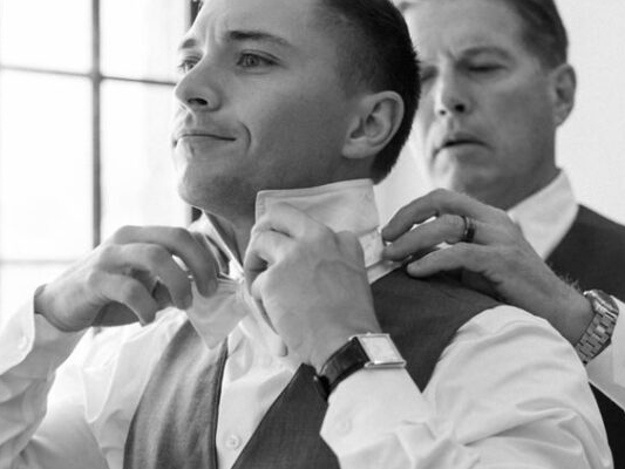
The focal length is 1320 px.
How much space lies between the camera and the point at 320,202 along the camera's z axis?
4.71ft

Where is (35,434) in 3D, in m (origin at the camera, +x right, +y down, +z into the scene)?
(-0.34, 0.24, 1.61)

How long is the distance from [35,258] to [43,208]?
0.11m

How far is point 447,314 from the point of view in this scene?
1345 mm

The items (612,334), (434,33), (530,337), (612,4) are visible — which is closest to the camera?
(530,337)

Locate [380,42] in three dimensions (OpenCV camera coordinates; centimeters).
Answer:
(8, -22, 149)

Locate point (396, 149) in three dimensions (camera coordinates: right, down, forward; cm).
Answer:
(10, -10, 156)

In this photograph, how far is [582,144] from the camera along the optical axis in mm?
2747

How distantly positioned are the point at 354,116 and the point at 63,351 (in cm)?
42

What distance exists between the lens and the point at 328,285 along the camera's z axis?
1.22 metres

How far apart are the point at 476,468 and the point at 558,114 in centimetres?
105

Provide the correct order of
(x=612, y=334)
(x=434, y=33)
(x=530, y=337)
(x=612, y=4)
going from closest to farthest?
1. (x=530, y=337)
2. (x=612, y=334)
3. (x=434, y=33)
4. (x=612, y=4)

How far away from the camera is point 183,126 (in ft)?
4.61

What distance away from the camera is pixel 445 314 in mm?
1347

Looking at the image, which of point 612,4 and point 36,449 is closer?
point 36,449

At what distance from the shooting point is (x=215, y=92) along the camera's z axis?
140 cm

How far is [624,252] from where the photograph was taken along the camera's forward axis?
198 centimetres

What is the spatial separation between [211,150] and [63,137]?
147 centimetres

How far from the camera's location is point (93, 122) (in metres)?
2.86

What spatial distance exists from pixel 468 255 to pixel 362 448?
386 mm

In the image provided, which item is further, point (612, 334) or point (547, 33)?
point (547, 33)

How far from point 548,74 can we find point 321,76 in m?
0.69

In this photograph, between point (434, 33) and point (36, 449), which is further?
point (434, 33)
